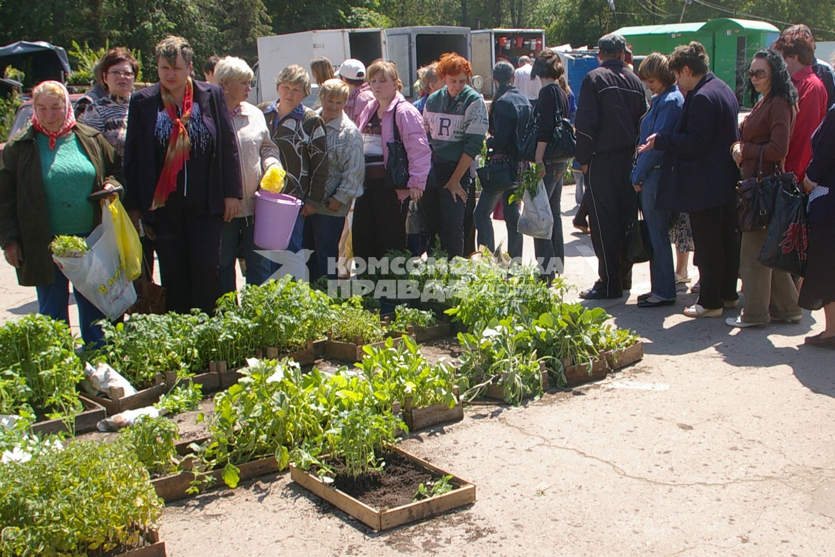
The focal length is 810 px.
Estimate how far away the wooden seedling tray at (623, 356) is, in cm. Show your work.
Edge pixels: (606, 362), (643, 350)
Actual span ≈ 26.9 cm
Span in the image = √((643 - 606)² + (362 - 350)²) = 39 px
Distance = focal length · actual span / span in the image = 810 · 26.9 / 39 = 558.7 cm
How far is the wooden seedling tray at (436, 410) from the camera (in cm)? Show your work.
Edge pixels: (402, 416), (462, 401)
Actual span ≈ 34.7 cm
Span in the image = √((462 - 402)² + (416 - 401)²) = 62 px
Distance = focal length · actual span / span in the image = 810 · 34.7 / 62 = 453.3 cm
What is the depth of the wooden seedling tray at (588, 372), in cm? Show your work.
Edge pixels: (565, 376), (607, 368)
Actual span ≈ 28.4 cm
Span in the image = √((607 - 565)² + (376 - 368)²) = 43 px
Distance = focal length · actual span / span in the image = 810 · 28.4 / 43 = 535.0 cm
